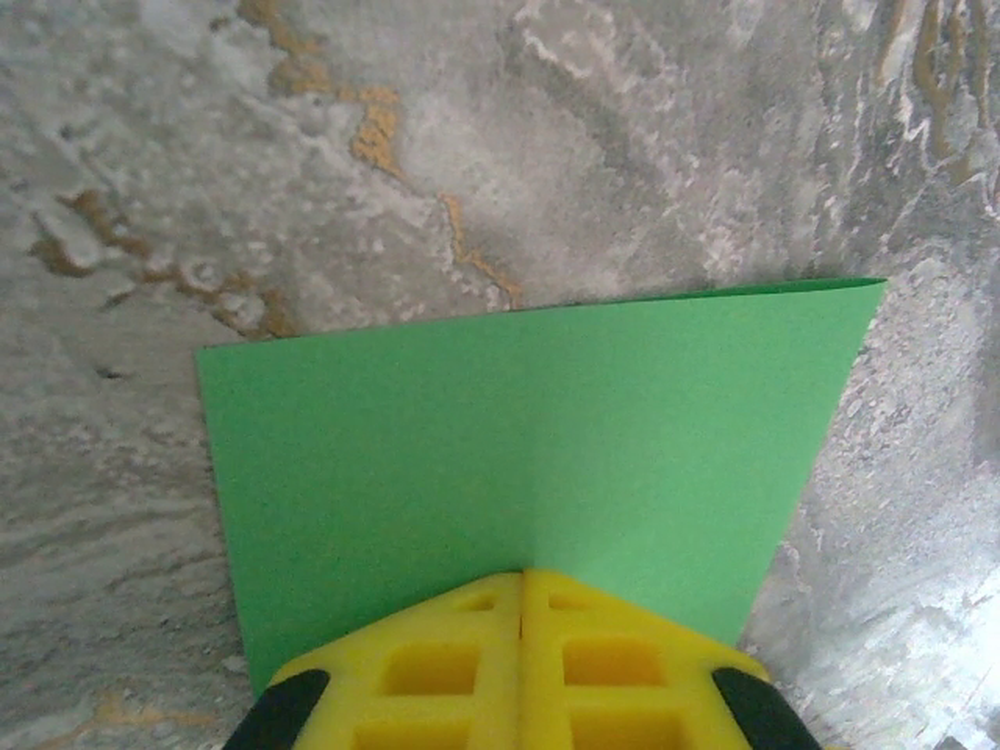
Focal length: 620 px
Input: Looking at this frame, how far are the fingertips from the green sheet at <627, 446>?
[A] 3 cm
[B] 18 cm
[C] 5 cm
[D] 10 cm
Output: A
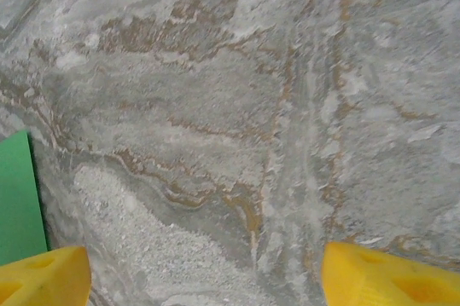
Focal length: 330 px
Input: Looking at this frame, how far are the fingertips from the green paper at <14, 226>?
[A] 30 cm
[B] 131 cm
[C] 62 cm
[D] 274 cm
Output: A
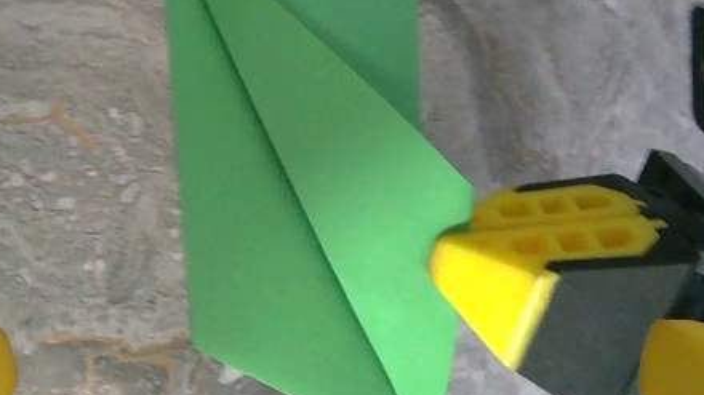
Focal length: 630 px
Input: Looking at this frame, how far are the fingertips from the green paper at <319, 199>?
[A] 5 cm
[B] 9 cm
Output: B
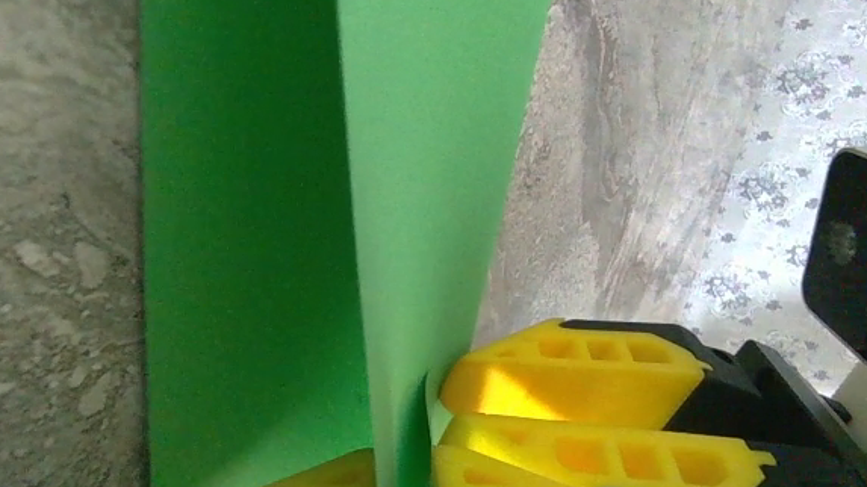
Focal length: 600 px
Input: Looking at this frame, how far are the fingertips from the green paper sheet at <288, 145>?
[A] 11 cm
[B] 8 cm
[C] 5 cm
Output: C
